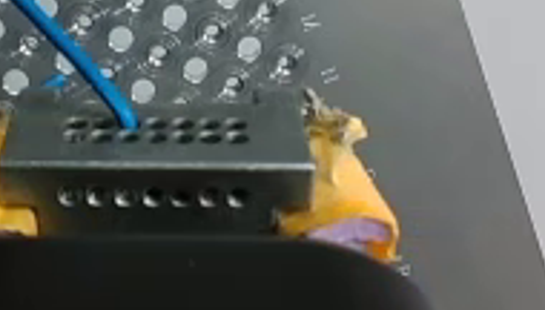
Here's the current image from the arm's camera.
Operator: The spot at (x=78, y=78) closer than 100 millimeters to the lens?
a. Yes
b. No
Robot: b.
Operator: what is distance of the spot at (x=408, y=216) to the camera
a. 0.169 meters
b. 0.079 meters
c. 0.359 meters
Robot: c.
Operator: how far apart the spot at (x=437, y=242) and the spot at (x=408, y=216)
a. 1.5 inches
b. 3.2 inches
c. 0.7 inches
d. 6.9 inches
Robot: c.
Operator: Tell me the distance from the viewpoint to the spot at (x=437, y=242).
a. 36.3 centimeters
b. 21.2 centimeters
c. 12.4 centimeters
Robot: a.
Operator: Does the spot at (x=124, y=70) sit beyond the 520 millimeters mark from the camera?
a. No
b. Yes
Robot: a.
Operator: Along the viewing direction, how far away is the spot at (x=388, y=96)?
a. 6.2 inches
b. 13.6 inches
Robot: b.
